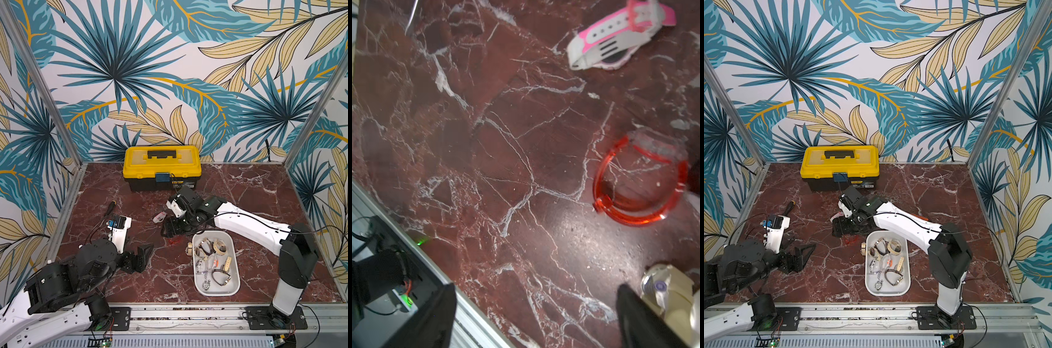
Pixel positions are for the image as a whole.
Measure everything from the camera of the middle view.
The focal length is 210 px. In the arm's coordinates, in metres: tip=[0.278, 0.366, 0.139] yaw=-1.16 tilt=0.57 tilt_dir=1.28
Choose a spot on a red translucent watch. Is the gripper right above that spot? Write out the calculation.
Red translucent watch: at (642, 183)
Spot straight below the gripper: (589, 218)
Offset right in the image ≈ 0.045 m
Offset up in the image ≈ 0.036 m
Image right, in the arm's axes = (cos(yaw), sin(yaw)) = (cos(-1.16), sin(-1.16)) = (0.399, -0.917)
Image up, in the arm's axes = (-sin(yaw), cos(yaw)) = (0.917, 0.399)
Move = offset right · image right + offset up · image up = 0.045 · (0.399, -0.917) + 0.036 · (0.917, 0.399) = (0.051, -0.027) m
Target = tip + move = (0.278, 0.366) + (0.051, -0.027) = (0.329, 0.339) m
Distance to move = √(0.051² + (-0.027)²) = 0.058 m
Lined up (within 0.02 m)? 0.058 ≥ 0.02, so no
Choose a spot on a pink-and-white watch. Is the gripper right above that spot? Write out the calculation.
Pink-and-white watch: at (619, 36)
Spot straight below the gripper: (589, 218)
Offset right in the image ≈ 0.023 m
Offset up in the image ≈ 0.141 m
Image right, in the arm's axes = (cos(yaw), sin(yaw)) = (cos(-1.16), sin(-1.16)) = (0.399, -0.917)
Image up, in the arm's axes = (-sin(yaw), cos(yaw)) = (0.917, 0.399)
Move = offset right · image right + offset up · image up = 0.023 · (0.399, -0.917) + 0.141 · (0.917, 0.399) = (0.138, 0.035) m
Target = tip + move = (0.278, 0.366) + (0.138, 0.035) = (0.416, 0.401) m
Distance to move = √(0.138² + 0.035²) = 0.142 m
Lined up (within 0.02 m)? 0.142 ≥ 0.02, so no
